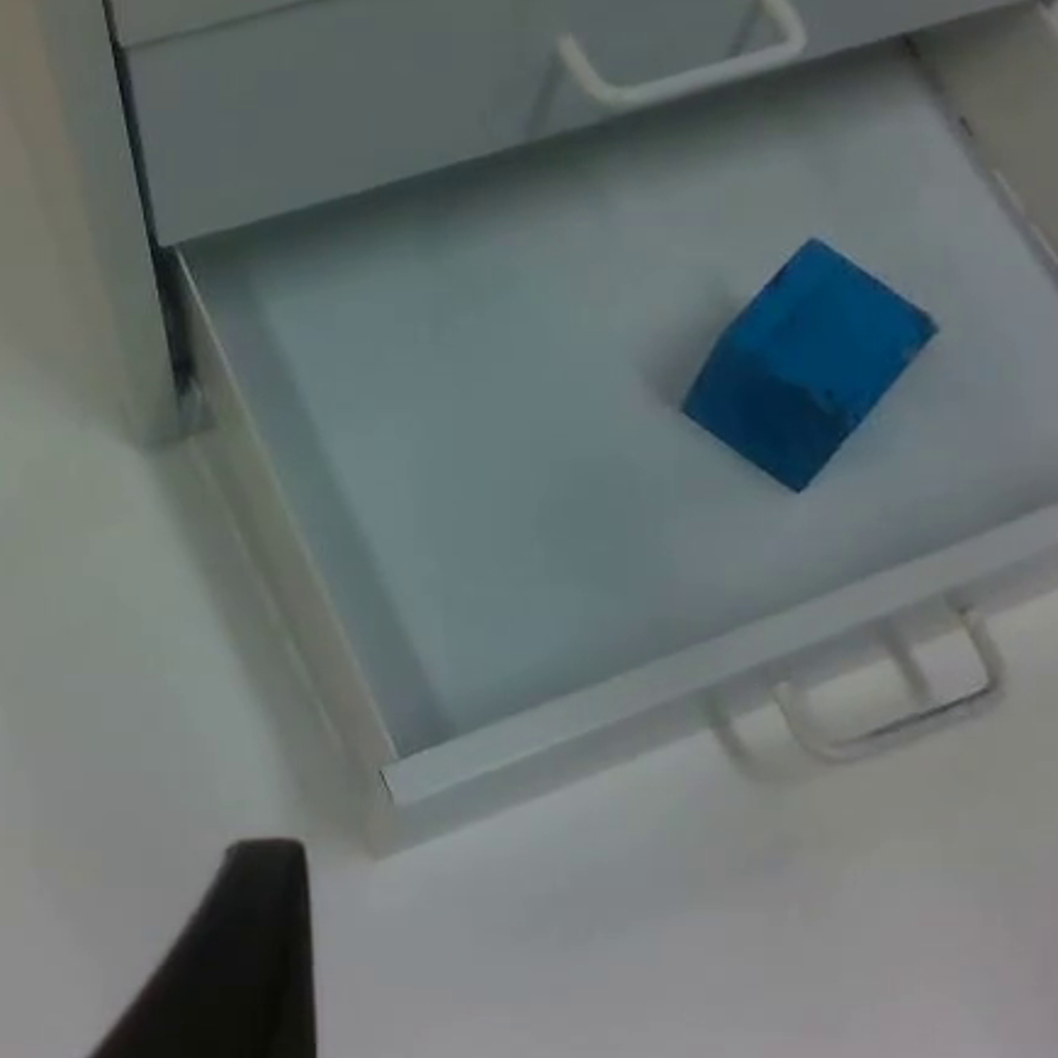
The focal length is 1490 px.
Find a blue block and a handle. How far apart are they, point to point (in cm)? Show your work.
Blue block: pixel (798, 370), depth: about 45.5 cm
Handle: pixel (769, 59), depth: about 42.6 cm
Gap in the image plane: about 8.7 cm
Depth gap = 45.5 - 42.6 = 2.9 cm
Total distance = sqrt(gap in the image plane^2 + depth gap^2) = sqrt(8.7^2 + 2.9^2) = 9.2 cm
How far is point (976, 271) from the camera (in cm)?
53.7
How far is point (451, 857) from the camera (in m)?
0.443
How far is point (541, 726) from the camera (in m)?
0.388
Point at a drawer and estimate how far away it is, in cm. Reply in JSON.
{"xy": [521, 570], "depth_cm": 48.1}
